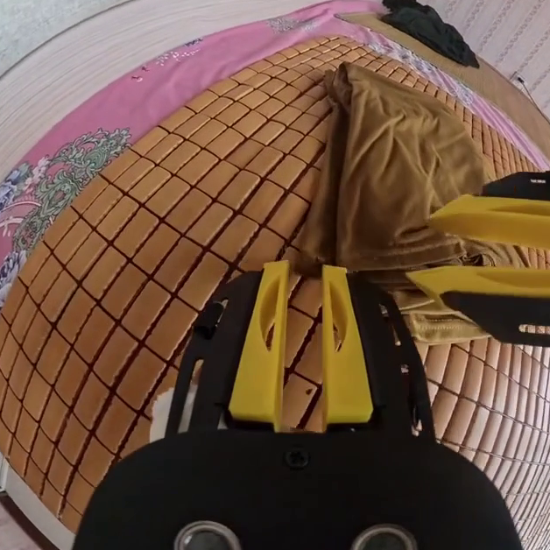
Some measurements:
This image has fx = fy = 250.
Input: camera to point (309,231) longer than camera to point (293,420)?
Output: yes
Input: Not the pixel distance, the real one: how far is point (95,208) from point (425,73)? Reply in plain English.
Output: About 676 mm.
Input: How far does the camera sit from point (95,208)? Reply in plain English.
Output: 182 mm.
Input: depth of point (444,433)
Reply in plain English.
Output: I'd say 145 mm.
Input: Figure out the depth difference between point (425,73) and the closer point (419,318)
Reply in plain English.
Output: Estimated 213 mm.
Input: I want to know how far point (298,241) is from the camera. Reply in plain English.
Output: 188 mm from the camera.
